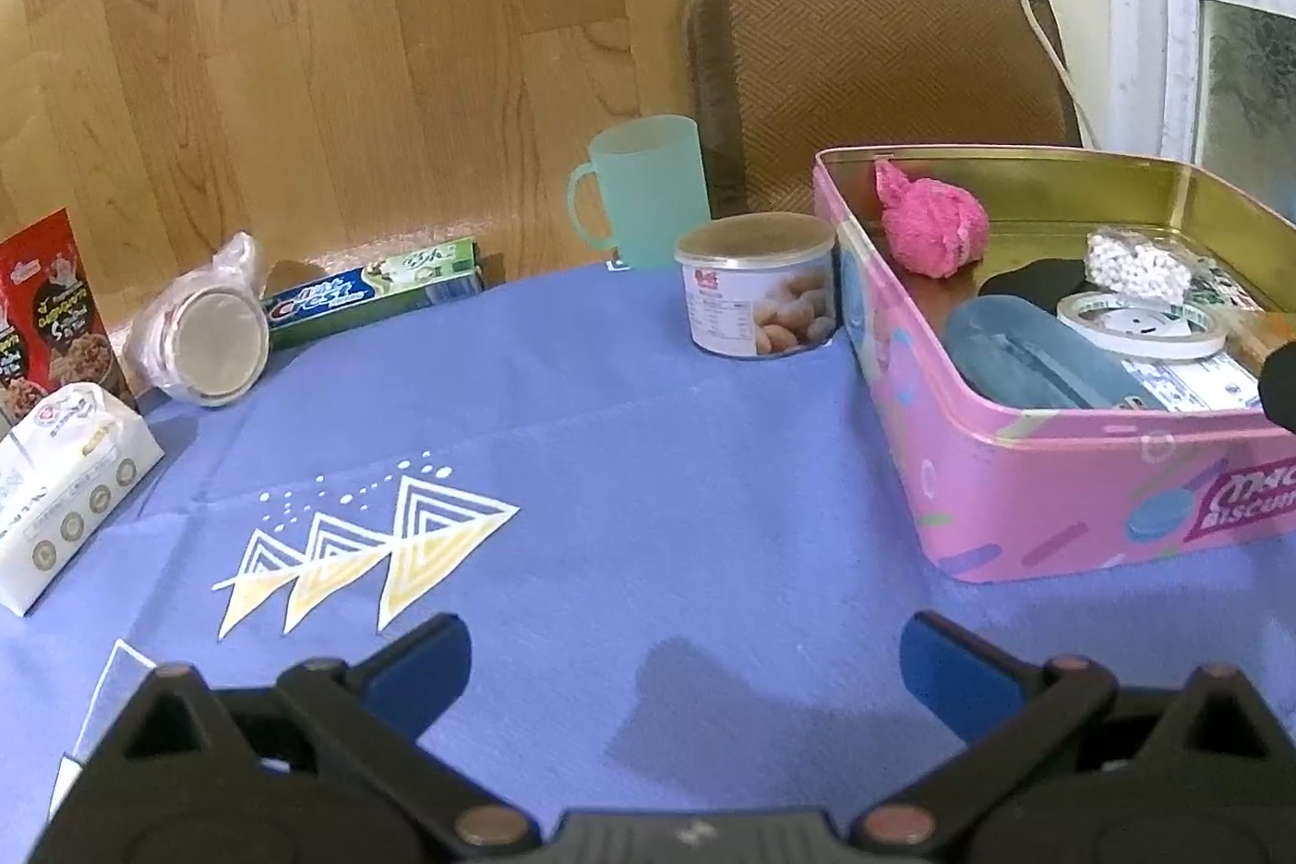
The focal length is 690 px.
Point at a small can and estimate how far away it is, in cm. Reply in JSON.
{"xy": [757, 296], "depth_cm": 32.9}
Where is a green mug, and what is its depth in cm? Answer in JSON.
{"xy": [646, 190], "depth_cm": 45.6}
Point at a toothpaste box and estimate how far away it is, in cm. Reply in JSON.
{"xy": [374, 292], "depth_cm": 47.9}
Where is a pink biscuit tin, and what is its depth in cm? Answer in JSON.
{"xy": [1075, 490], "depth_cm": 18.8}
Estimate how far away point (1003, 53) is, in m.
0.487
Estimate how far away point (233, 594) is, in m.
0.248
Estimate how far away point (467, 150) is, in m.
0.500
